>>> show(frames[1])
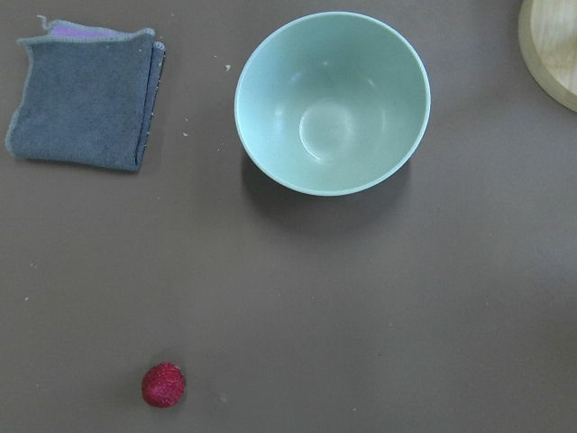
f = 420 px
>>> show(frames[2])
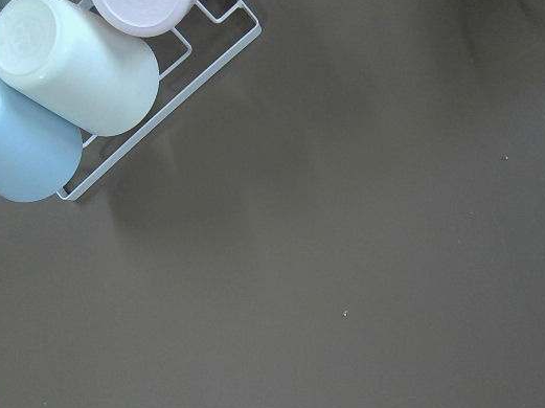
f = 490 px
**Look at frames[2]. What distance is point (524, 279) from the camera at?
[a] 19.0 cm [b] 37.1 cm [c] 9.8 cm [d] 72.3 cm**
b

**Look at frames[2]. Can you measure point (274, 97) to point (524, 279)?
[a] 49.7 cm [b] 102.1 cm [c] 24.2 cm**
c

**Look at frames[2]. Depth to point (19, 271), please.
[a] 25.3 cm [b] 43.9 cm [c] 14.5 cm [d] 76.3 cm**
b

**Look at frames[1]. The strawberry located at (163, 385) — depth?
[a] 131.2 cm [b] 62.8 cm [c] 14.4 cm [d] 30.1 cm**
d

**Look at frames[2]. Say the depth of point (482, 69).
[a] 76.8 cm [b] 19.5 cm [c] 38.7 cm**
c

